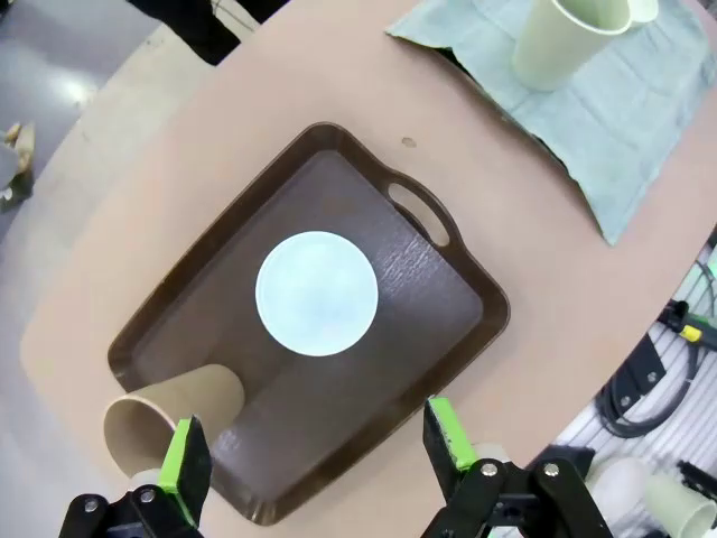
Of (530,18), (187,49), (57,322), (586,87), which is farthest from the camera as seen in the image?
(187,49)

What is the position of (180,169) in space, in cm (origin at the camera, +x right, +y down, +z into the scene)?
(-19.9, -12.7, 44.0)

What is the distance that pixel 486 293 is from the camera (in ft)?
1.311

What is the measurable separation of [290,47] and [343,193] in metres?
0.194

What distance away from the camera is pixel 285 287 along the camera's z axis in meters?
0.373

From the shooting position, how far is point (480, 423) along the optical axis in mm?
415

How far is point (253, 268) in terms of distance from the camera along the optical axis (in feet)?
1.412

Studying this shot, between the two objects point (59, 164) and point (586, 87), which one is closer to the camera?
point (586, 87)

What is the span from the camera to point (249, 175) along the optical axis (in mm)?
432

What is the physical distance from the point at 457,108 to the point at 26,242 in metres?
1.888

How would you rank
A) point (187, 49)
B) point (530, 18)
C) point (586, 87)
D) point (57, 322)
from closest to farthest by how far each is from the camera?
point (530, 18) < point (586, 87) < point (57, 322) < point (187, 49)

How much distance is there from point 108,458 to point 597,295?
0.667 meters

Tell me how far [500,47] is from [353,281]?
0.319 metres

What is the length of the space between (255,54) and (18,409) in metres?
2.045

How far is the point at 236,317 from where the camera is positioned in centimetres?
43.3

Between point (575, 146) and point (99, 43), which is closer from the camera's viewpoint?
point (575, 146)

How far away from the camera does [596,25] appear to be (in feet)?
0.967

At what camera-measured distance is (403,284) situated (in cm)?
41.7

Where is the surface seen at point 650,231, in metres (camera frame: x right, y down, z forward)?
(0.360, -0.055, 0.391)

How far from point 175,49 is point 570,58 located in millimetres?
1539

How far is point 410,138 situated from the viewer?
16.35 inches

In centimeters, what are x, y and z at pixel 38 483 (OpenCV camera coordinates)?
(-160.6, 106.6, 145.0)

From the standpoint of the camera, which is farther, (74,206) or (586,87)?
(74,206)
